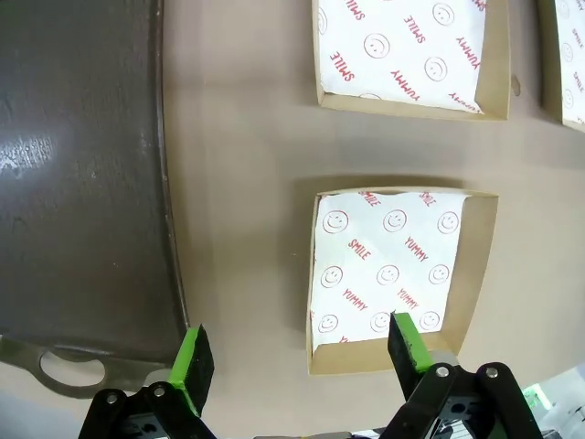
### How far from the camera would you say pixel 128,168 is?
Its depth is about 0.203 m.

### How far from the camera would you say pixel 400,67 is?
Its depth is about 0.193 m.

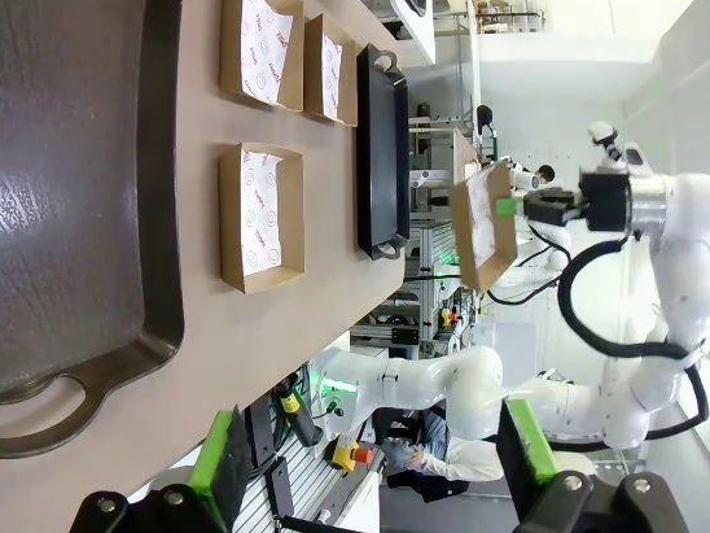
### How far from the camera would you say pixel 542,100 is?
Its depth is about 4.287 m.

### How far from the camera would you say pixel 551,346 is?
Its depth is about 3.995 m.

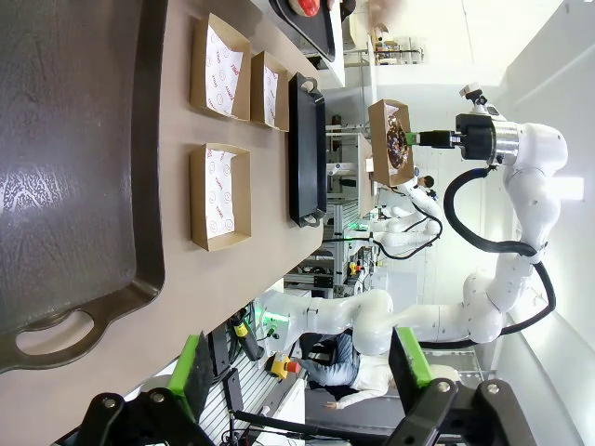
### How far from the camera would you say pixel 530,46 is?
Its depth is about 2.487 m.

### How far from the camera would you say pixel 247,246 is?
Its depth is about 0.606 m.

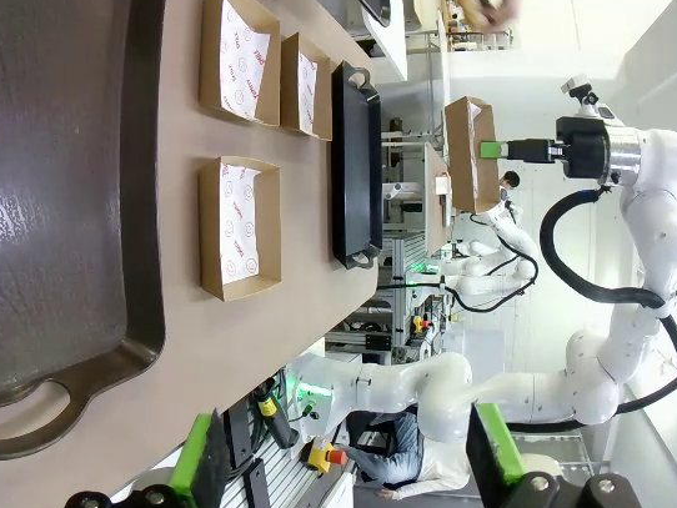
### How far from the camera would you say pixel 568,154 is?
Its depth is about 0.541 m.

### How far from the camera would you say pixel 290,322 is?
Its depth is about 0.647 m.

